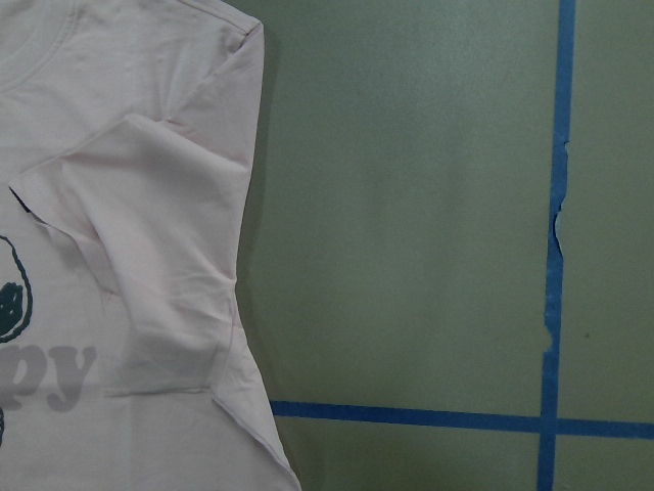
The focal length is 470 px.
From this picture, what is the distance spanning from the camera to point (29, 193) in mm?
316

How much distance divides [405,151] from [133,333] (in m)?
0.208

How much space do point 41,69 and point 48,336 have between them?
0.590ft

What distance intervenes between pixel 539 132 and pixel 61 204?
12.32 inches

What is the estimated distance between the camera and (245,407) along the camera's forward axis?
287mm

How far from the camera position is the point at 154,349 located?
11.87 inches

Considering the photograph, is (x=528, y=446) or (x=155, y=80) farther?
(x=155, y=80)

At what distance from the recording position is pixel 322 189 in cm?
30.5

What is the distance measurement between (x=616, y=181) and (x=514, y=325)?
0.360 feet

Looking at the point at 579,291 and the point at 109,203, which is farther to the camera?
the point at 109,203

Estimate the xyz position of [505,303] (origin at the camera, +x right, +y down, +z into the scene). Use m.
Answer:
(0.111, 0.037, 0.295)

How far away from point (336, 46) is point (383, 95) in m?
0.045

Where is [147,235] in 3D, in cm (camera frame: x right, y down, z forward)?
(-11.8, -0.5, 31.0)

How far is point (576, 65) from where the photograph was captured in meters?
0.296

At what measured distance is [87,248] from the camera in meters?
0.312

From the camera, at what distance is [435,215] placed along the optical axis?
0.982 feet

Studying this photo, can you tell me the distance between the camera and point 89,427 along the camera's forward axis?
12.05 inches

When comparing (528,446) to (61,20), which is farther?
(61,20)

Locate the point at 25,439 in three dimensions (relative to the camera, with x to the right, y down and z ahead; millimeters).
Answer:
(-200, 129, 310)

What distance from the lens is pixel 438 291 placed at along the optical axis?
0.978 ft

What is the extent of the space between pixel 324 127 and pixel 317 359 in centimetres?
14.9
